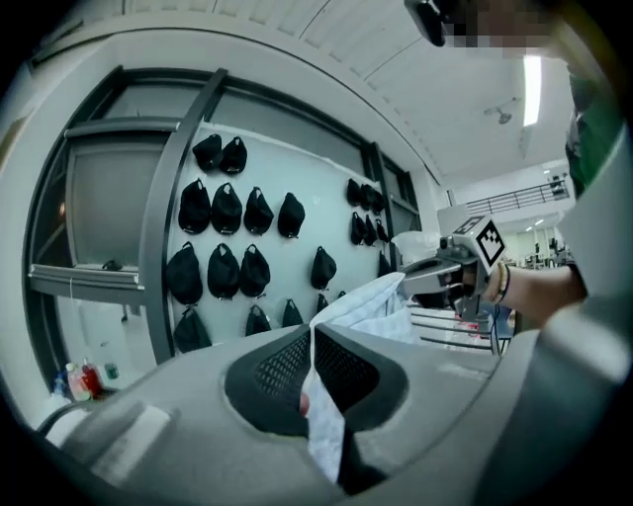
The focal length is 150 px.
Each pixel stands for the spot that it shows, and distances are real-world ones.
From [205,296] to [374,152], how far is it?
204.8 cm

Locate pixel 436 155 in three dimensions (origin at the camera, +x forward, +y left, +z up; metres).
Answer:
(1.877, -2.151, 1.600)

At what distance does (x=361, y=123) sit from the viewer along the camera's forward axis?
1253 mm

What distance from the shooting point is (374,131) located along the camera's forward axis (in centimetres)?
135.3

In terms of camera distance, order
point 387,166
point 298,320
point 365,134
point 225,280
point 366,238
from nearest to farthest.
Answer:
point 225,280, point 298,320, point 366,238, point 365,134, point 387,166

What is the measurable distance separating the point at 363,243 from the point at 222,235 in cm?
103.8

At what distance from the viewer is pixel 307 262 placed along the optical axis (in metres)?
0.911

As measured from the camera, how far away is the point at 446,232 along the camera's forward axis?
159.8 cm

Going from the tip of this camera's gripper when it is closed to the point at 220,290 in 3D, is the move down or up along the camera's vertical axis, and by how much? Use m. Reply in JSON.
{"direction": "down", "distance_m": 0.135}

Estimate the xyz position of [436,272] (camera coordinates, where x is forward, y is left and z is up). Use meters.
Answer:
(0.173, -0.175, -0.034)

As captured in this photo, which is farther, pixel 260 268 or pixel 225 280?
pixel 260 268

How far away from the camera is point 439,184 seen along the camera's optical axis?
7.831 ft

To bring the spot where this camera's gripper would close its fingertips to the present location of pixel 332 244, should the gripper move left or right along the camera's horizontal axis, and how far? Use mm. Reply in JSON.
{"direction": "right", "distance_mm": 140}

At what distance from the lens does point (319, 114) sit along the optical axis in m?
1.143

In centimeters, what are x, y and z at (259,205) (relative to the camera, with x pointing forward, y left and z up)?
(72.8, 26.7, 22.2)

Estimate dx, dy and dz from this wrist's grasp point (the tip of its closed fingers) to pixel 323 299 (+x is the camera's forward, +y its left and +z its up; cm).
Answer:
(80.7, -6.9, -27.6)

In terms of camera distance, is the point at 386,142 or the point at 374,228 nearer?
the point at 374,228

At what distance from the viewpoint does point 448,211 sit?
1566 millimetres

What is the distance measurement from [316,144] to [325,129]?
12.36 inches

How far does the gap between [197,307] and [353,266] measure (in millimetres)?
1031

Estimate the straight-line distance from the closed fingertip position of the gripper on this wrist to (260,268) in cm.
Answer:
64.2

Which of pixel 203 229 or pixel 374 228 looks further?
pixel 374 228

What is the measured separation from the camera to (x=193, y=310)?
0.536 meters

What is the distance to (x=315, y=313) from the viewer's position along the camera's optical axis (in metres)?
0.899

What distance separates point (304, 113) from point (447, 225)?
2165 mm

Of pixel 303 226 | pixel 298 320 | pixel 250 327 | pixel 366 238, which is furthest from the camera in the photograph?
pixel 366 238

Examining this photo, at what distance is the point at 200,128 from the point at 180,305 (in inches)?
37.79
